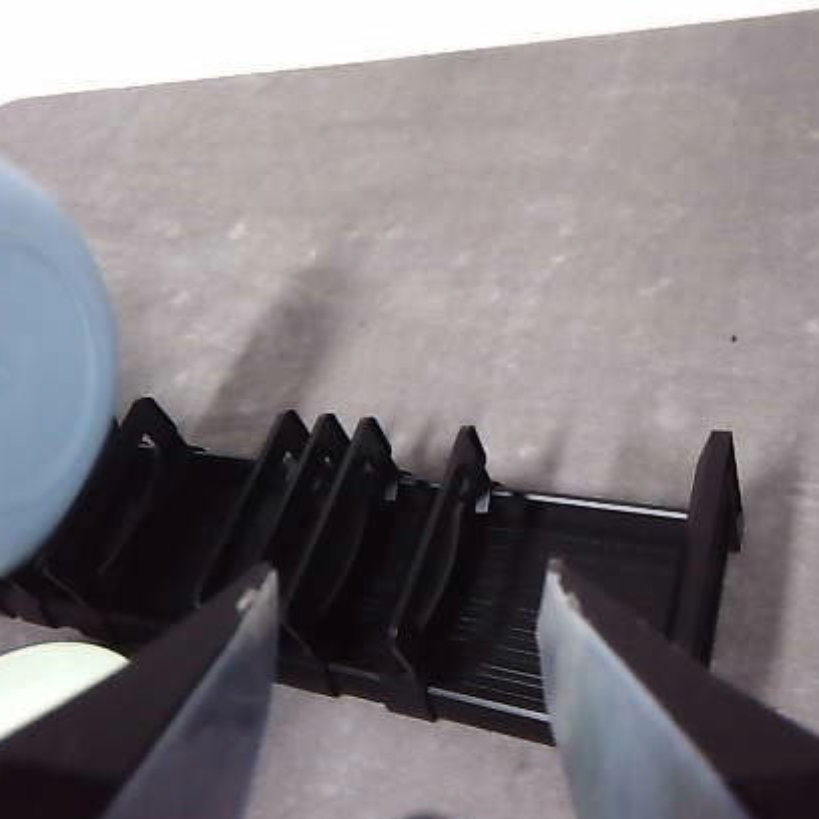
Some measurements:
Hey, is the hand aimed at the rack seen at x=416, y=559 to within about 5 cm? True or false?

false

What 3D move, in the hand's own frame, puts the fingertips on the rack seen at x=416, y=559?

right by 0.3 cm; down by 11.6 cm; forward by 20.6 cm

